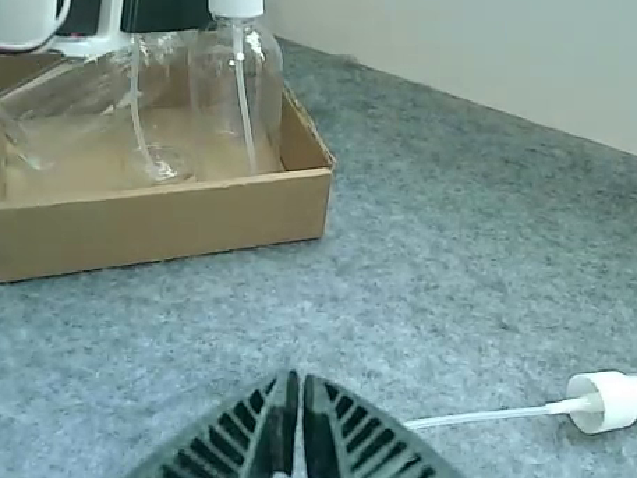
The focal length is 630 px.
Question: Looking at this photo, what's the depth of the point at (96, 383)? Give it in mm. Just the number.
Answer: 242

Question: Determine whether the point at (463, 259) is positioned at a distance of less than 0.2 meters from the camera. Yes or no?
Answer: No

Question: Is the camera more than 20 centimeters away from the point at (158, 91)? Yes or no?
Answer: Yes

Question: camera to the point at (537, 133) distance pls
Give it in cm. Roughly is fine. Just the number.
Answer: 43

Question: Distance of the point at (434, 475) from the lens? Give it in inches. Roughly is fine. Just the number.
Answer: 4

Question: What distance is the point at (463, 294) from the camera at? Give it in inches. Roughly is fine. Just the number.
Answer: 12

